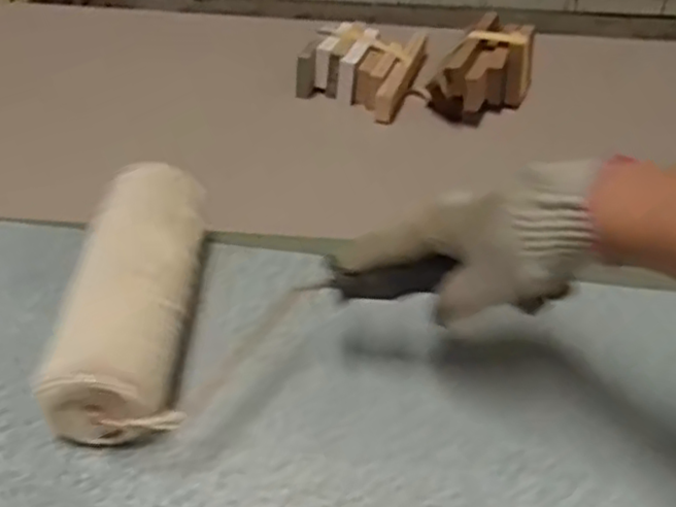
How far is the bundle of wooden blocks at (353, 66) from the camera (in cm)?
91.7
